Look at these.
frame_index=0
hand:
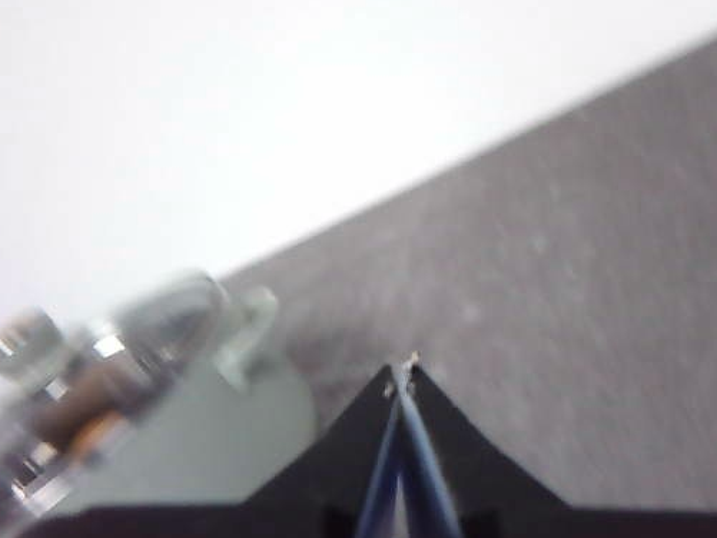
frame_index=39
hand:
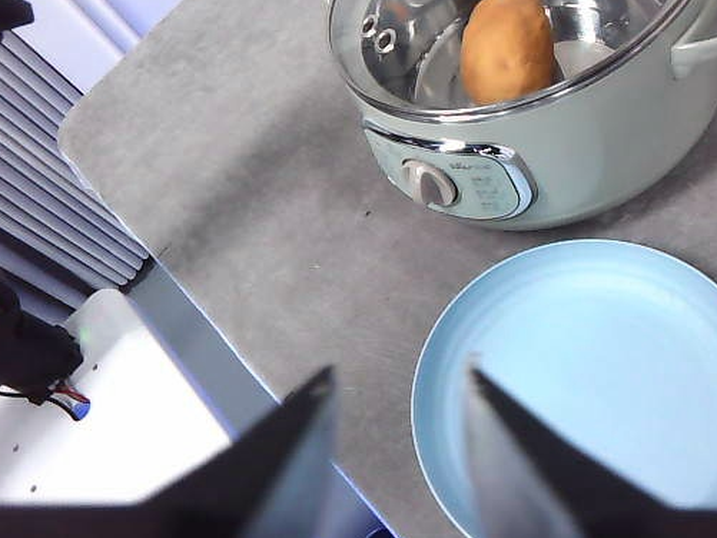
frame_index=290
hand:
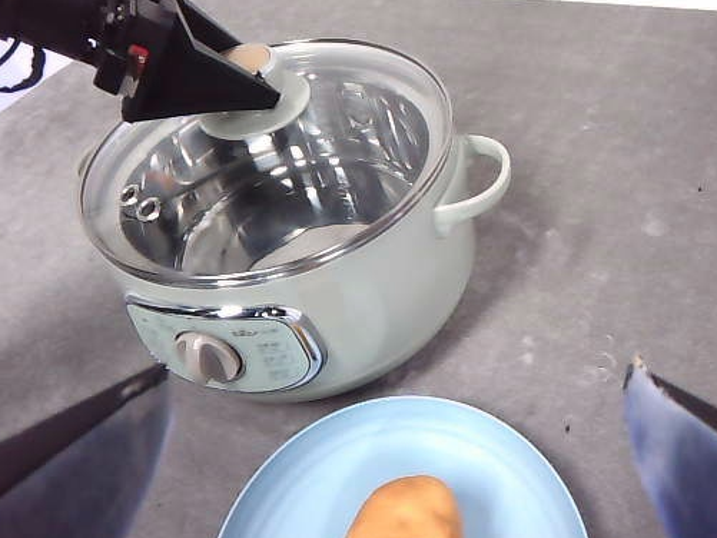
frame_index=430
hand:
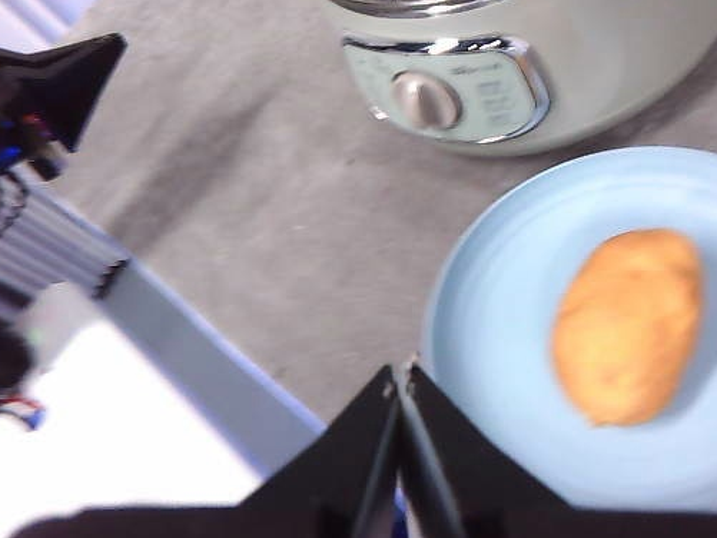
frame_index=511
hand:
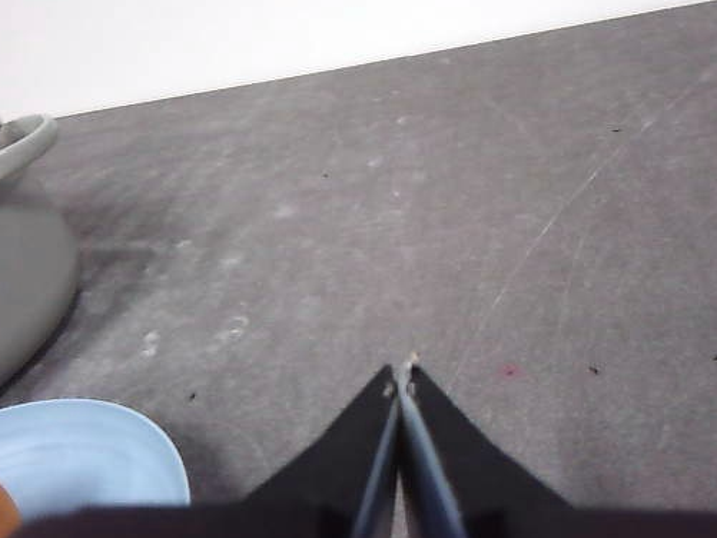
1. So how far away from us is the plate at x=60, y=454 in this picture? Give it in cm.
about 30.8 centimeters
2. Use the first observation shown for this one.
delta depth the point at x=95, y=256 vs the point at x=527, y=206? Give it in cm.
about 40.3 centimeters
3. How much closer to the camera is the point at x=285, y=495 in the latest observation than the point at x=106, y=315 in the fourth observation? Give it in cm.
43.6 centimeters
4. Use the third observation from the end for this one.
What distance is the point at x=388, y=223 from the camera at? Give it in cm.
about 35.2 centimeters
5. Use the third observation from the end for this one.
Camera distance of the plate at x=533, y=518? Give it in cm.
about 35.2 centimeters
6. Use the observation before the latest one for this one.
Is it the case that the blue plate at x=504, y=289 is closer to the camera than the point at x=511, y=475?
nope
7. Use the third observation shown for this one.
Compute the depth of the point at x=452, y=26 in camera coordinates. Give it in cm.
about 74.8 centimeters
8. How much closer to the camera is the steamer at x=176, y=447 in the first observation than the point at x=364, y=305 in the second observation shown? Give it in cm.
11.3 centimeters
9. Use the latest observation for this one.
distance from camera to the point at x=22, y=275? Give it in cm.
about 36.1 centimeters
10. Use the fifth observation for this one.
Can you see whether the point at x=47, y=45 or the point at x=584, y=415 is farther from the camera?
the point at x=47, y=45
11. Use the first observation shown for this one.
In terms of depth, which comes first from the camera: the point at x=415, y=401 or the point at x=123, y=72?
the point at x=415, y=401
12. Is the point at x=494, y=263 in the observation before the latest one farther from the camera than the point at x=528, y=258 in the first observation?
nope
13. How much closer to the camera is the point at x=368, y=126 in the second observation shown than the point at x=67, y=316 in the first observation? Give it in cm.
68.2 centimeters
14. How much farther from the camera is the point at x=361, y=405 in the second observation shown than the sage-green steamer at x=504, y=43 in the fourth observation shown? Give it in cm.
14.4 centimeters
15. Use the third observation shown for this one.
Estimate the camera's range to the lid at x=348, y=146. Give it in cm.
about 50.2 centimeters
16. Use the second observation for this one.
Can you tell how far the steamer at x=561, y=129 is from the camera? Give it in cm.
about 34.5 centimeters
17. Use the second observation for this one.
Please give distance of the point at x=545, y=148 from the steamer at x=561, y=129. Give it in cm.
about 1.4 centimeters
